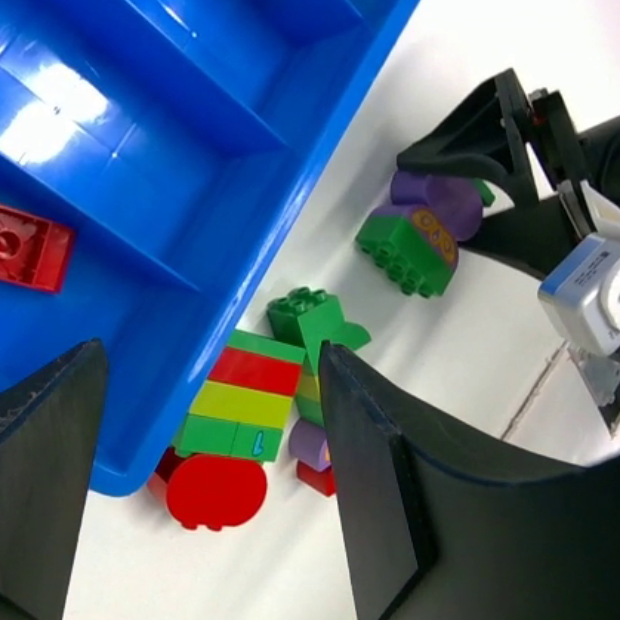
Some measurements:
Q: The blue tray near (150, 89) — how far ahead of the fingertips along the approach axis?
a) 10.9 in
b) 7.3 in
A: b
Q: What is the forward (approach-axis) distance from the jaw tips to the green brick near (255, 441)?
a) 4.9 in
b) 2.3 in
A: b
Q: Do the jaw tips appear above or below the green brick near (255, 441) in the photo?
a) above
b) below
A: a
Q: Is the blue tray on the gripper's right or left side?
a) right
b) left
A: b
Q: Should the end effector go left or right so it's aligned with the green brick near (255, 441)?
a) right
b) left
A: a
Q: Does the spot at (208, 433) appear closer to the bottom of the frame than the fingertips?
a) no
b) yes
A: b
